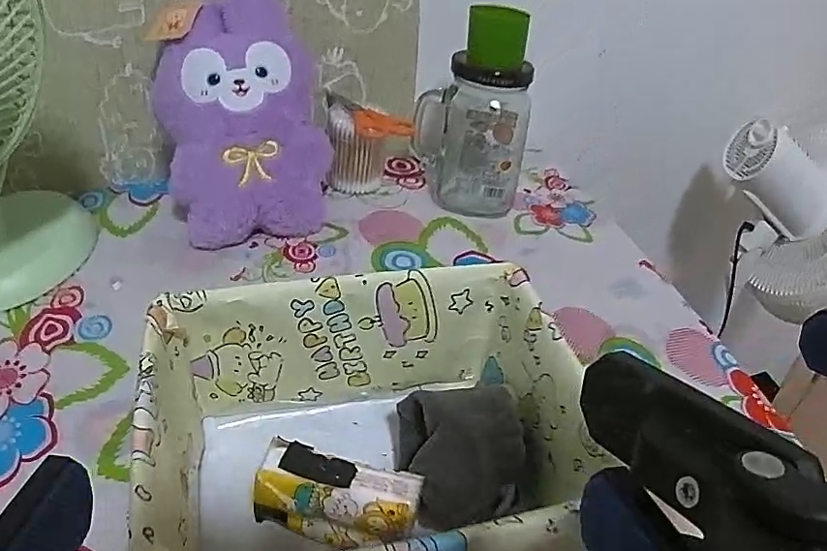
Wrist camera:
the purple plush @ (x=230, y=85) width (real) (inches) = 4.8
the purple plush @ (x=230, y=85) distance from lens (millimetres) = 455
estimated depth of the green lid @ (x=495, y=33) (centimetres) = 44.0
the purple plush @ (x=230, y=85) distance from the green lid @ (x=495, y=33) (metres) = 0.219
